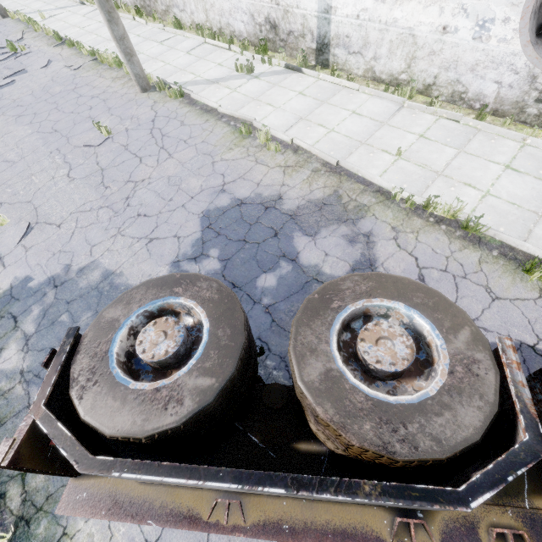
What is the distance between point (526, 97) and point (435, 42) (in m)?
2.52

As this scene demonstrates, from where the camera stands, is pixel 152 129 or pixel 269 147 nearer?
pixel 269 147

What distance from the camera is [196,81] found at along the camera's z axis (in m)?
9.71

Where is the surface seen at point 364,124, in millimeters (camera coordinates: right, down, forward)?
(2544, -3994, 7367)

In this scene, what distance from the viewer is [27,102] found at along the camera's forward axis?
34.2ft

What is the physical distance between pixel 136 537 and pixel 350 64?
11947 mm

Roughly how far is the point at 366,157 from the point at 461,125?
2657 millimetres

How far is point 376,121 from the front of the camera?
7367mm

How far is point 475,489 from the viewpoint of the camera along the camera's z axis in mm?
1236

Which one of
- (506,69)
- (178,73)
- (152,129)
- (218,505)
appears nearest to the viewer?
(218,505)

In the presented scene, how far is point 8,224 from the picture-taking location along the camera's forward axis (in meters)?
6.88

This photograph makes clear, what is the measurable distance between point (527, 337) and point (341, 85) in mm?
8206

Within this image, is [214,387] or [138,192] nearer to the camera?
[214,387]

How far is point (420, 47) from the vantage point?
23.1ft

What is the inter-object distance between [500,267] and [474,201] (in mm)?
1608

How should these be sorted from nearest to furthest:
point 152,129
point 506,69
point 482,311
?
1. point 482,311
2. point 506,69
3. point 152,129

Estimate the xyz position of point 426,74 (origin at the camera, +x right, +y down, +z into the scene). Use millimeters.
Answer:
(4207, -5330, 7336)

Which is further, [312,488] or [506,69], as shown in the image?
[506,69]

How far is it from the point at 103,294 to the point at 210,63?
383 inches

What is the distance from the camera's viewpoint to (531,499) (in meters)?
1.70

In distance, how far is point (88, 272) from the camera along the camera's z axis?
5805mm

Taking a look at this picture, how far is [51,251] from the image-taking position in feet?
20.5

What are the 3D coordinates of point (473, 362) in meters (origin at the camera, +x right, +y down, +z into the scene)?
(1.23, 0.56, 1.64)
